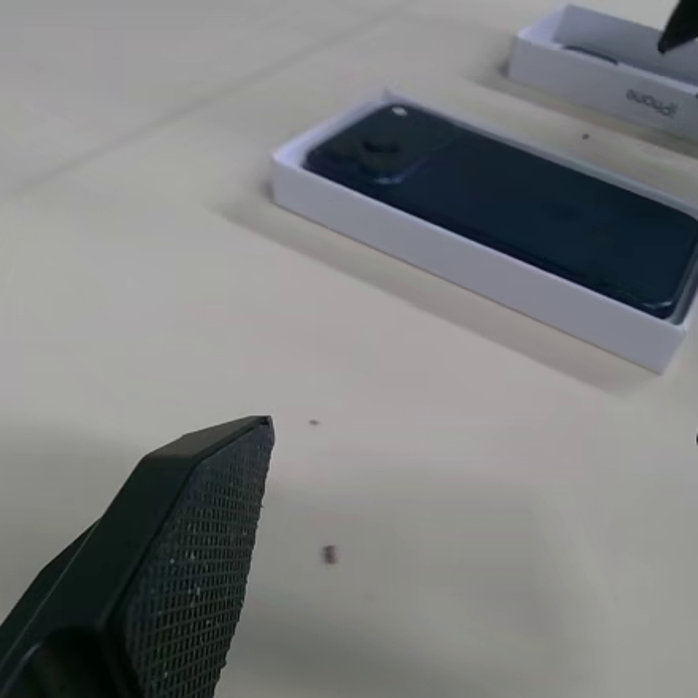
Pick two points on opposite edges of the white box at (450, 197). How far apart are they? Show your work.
Actual size ≈ 16.8 cm
Opposite edges: (300, 135), (695, 298)
Size in the image = √((695 − 300)² + (298 − 135)²) = 427 px
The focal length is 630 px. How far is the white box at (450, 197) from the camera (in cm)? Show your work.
Depth = focal length × actual size / size in the image = 630 × 16.8 / 427 = 24.8 cm
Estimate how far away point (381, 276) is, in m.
0.236
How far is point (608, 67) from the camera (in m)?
0.355
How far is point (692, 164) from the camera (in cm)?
33.5
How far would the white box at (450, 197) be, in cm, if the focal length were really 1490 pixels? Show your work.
Depth = focal length × actual size / size in the image = 1490 × 16.8 / 427 = 58.6 cm
